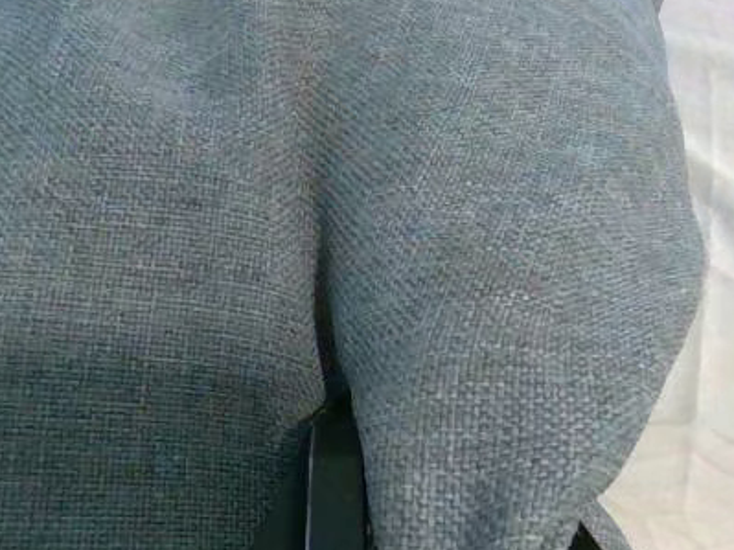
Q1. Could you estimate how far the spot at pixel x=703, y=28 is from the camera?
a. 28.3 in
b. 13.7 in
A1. a

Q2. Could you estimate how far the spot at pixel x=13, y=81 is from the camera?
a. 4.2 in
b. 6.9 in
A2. a

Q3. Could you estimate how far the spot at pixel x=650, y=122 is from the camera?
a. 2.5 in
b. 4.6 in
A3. b

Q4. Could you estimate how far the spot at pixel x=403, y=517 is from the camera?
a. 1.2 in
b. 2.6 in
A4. b

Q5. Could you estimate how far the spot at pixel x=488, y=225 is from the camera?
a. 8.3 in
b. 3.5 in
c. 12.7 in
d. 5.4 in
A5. b

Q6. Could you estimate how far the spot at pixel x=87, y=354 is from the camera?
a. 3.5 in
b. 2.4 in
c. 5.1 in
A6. a

